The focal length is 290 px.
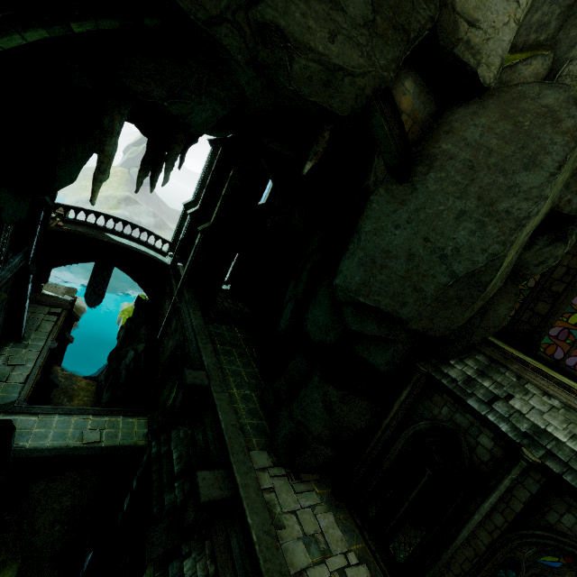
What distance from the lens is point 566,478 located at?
20.4ft

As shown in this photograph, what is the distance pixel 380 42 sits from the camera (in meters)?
5.53

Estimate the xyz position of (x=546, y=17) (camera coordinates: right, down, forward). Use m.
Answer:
(6.10, -6.40, 6.82)

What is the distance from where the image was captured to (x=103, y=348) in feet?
106

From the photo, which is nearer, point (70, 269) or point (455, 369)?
point (455, 369)

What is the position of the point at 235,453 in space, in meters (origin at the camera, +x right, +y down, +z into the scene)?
(-1.71, 5.35, 9.34)

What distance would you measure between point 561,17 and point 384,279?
7.15 m

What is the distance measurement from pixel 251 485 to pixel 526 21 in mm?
14182

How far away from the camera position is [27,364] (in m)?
18.0

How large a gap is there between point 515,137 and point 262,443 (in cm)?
1214

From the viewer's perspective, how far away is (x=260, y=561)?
687cm

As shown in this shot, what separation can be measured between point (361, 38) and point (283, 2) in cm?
159

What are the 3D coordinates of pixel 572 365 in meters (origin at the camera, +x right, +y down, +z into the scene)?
(20.61, 5.60, 20.97)

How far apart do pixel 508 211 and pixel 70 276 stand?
67346 mm

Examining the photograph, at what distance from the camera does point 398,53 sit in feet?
18.9

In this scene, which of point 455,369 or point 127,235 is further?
point 127,235

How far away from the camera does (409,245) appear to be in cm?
765

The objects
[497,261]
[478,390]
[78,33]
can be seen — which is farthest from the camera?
[478,390]

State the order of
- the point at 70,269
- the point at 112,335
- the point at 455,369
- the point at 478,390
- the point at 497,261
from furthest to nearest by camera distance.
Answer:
the point at 70,269
the point at 112,335
the point at 455,369
the point at 478,390
the point at 497,261

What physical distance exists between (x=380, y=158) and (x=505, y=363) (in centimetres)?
714

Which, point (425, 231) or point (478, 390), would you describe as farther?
point (478, 390)

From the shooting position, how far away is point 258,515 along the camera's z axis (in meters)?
7.84

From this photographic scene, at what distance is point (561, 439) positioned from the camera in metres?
6.80
